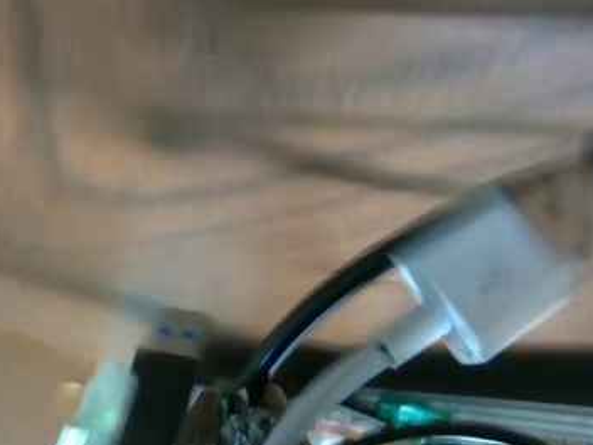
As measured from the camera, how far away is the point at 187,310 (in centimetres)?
29.6

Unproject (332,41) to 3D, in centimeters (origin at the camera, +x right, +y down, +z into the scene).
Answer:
(0.6, -2.9, 9.1)

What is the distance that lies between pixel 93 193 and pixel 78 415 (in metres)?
0.760

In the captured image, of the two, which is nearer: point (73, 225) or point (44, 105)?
point (44, 105)

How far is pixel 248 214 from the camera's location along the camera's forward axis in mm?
161

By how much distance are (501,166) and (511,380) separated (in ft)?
0.454

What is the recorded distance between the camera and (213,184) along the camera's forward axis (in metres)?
0.149

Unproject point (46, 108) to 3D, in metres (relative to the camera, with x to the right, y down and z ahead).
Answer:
(-0.063, -0.029, 0.132)

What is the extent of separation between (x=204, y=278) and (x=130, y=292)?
81 mm

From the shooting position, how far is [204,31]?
0.312 feet

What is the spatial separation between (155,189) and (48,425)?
772 millimetres

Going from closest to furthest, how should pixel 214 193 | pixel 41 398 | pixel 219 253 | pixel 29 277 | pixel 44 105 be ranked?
pixel 44 105 < pixel 214 193 < pixel 219 253 < pixel 29 277 < pixel 41 398

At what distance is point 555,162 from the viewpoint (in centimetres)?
10.7

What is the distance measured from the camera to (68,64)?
4.44 inches

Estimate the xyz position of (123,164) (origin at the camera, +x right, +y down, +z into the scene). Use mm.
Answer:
(-49, -16, 150)

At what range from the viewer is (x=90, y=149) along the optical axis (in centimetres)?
14.6

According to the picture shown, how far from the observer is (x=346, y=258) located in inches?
6.77

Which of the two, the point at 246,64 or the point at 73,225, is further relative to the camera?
the point at 73,225

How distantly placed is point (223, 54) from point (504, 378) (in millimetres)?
180

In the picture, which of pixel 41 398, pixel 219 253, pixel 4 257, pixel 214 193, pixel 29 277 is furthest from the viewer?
pixel 41 398

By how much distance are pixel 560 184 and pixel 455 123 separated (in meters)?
0.026

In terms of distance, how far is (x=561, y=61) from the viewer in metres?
0.086

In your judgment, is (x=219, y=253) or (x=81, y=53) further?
(x=219, y=253)
